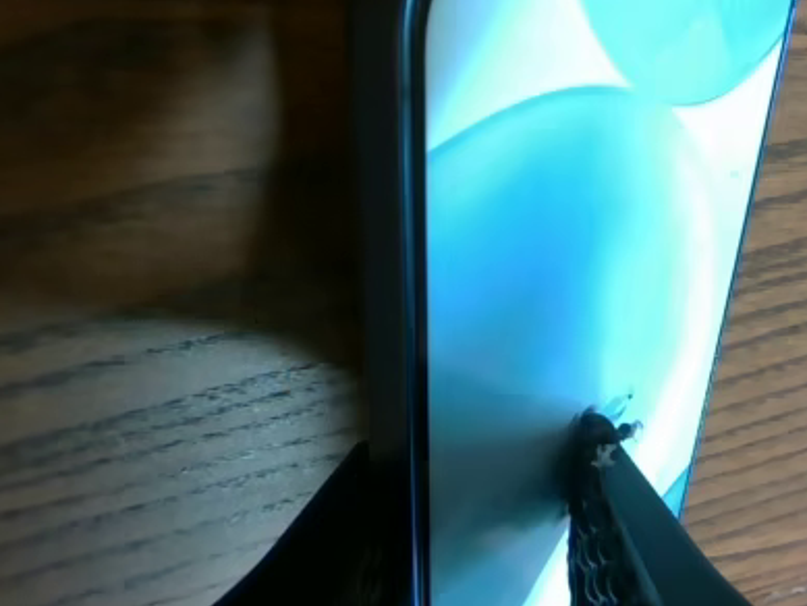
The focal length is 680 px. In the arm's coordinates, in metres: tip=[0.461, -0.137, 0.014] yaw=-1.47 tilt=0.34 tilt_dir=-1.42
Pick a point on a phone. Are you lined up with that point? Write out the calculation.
Phone: at (569, 28)
Where the gripper would land: (450, 476)
Gap right in the picture ≈ 0.013 m
Gap up in the picture ≈ 0.061 m
Picture right, in the arm's axes = (cos(yaw), sin(yaw)) = (cos(-1.47), sin(-1.47)) = (0.101, -0.995)
Picture up, in the arm's axes = (-sin(yaw), cos(yaw)) = (0.995, 0.101)
Move = gap right · picture right + gap up · picture up = 0.013 · (0.101, -0.995) + 0.061 · (0.995, 0.101) = (0.062, -0.007) m
New position = tip + move = (0.461, -0.137) + (0.062, -0.007) = (0.523, -0.144) m
Length of the move = √(0.062² + (-0.007)²) = 0.062 m
Lined up (within 0.02 m)? 0.062 ≥ 0.02, so no
